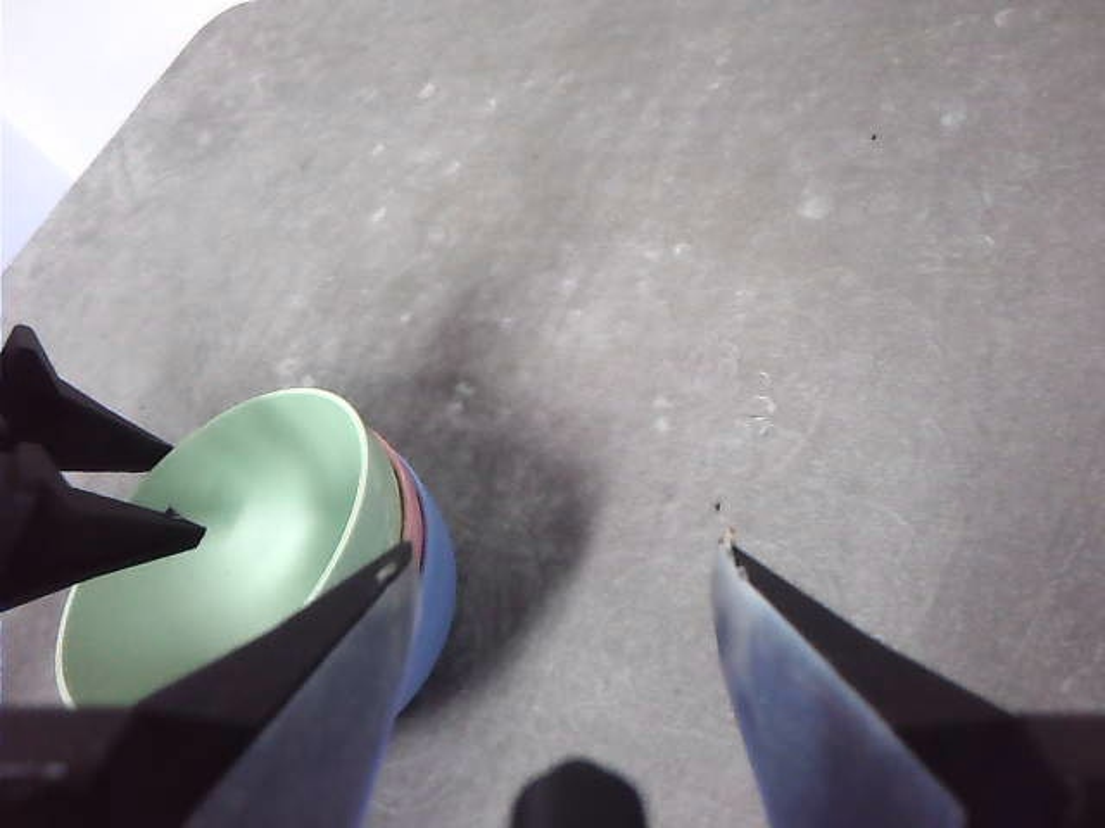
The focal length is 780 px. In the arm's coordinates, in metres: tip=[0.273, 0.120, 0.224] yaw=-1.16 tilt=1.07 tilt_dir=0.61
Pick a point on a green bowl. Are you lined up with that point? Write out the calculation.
Green bowl: at (285, 478)
Spot straight below the gripper: (749, 813)
Offset right in the picture ≈ -0.188 m
Offset up in the picture ≈ 0.140 m
Picture right, in the arm's axes = (cos(yaw), sin(yaw)) = (cos(-1.16), sin(-1.16)) = (0.399, -0.917)
Picture up, in the arm's axes = (-sin(yaw), cos(yaw)) = (0.917, 0.399)
Move = offset right * picture right + offset up * picture up = -0.188 * (0.399, -0.917) + 0.140 * (0.917, 0.399) = (0.053, 0.228) m
Target = tip + move = (0.273, 0.120) + (0.053, 0.228) = (0.326, 0.348) m
Distance to move = sqrt(0.053^2 + 0.228^2) = 0.234 m
Lined up (within 0.02 m)? 0.234 >= 0.02, so no
